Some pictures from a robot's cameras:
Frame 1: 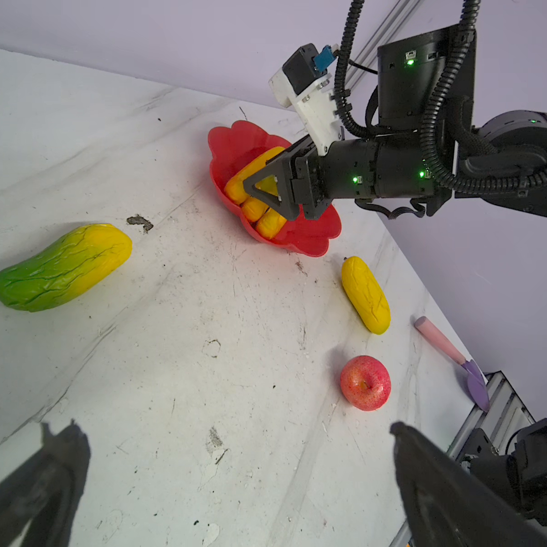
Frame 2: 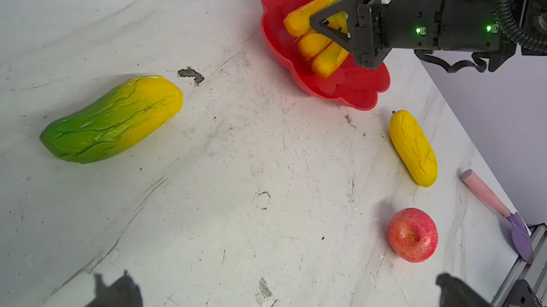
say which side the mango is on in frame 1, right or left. left
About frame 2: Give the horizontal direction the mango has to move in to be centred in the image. right
